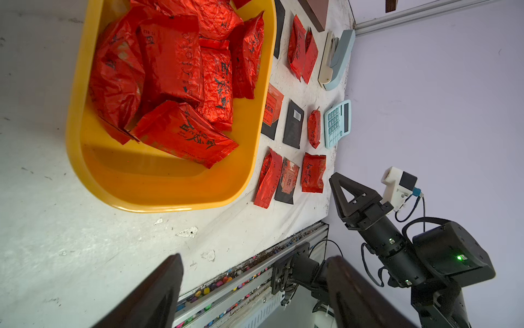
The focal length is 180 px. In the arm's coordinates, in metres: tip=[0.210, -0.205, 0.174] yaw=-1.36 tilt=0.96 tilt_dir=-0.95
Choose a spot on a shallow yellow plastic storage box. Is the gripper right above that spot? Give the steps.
Shallow yellow plastic storage box: at (137, 178)
Where the gripper would land: (137, 201)
Error right in the image: about -0.002 m
Error up in the image: about 0.024 m
Image right, in the arm's axes = (cos(yaw), sin(yaw)) = (cos(-1.36), sin(-1.36)) = (0.209, -0.978)
Image up, in the arm's axes = (-sin(yaw), cos(yaw)) = (0.978, 0.209)
Move = error right * image right + error up * image up = -0.002 * (0.209, -0.978) + 0.024 * (0.978, 0.209) = (0.023, 0.007) m
Goal = tip + move = (0.210, -0.205) + (0.023, 0.007) = (0.233, -0.198) m
Length of the move = sqrt(0.023^2 + 0.007^2) = 0.024 m
Lined up (within 0.02 m)? 0.024 >= 0.02, so no
